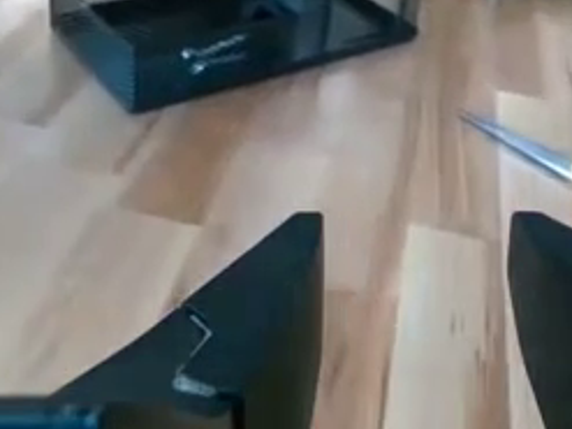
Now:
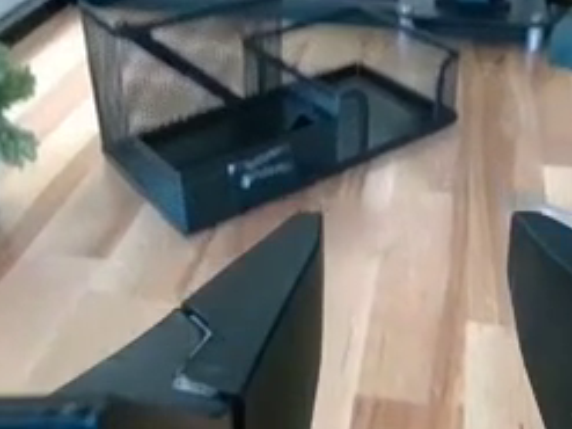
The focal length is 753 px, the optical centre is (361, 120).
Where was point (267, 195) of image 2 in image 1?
[219, 85]
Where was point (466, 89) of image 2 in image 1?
[429, 10]
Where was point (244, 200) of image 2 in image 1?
[194, 86]
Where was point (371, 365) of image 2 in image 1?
hidden
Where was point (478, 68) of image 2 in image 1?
out of view
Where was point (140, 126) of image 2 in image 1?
out of view
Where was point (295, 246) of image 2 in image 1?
on the gripper
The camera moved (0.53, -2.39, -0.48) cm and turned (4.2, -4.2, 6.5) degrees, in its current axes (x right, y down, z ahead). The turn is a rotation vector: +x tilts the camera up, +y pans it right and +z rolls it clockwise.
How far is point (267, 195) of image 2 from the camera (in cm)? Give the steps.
Same point in image 1: (219, 85)
Lens distortion: small
Without the rotation = (219, 85) rotated by (-4.2, 4.2, -6.5) degrees = (275, 153)
Shift in y = 153 − 195 = -42 px
Pixels from centre = 153 − 120 = 33 px
Depth = (focal length × move down − pixels from centre × move ahead) ÷ shift = (753 × (-2.39) − 33 × (-0.48)) ÷ (-42) = (-1799.67 − (-15.84)) ÷ (-42) = -1783.83 ÷ (-42) = 42.5 cm
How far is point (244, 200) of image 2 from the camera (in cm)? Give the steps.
Same point in image 1: (194, 86)
Lens distortion: small
Without the rotation = (194, 86) rotated by (-4.2, 4.2, -6.5) degrees = (251, 157)
Shift in y = 157 − 200 = -43 px
Pixels from centre = 157 − 120 = 37 px
Depth = (focal length × move down − pixels from centre × move ahead) ÷ shift = (753 × (-2.39) − 37 × (-0.48)) ÷ (-43) = (-1799.67 − (-17.76)) ÷ (-43) = -1781.91 ÷ (-43) = 41.4 cm
